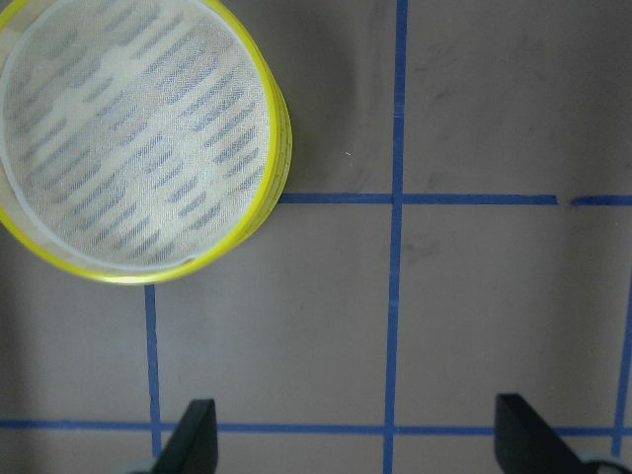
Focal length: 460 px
Question: At what distance from the camera does the spot at pixel (112, 193) appear?
[a] 20.6 centimetres
[b] 35.5 centimetres
Answer: b

Question: For the spot at pixel (557, 395) and the spot at pixel (13, 71), whose distance to the camera is larger?
[a] the spot at pixel (557, 395)
[b] the spot at pixel (13, 71)
Answer: a

Question: Estimate how far from the lens the spot at pixel (14, 360) is.
[a] 102.0 centimetres
[b] 47.1 centimetres
[c] 221.1 centimetres
[d] 21.7 centimetres
Answer: b

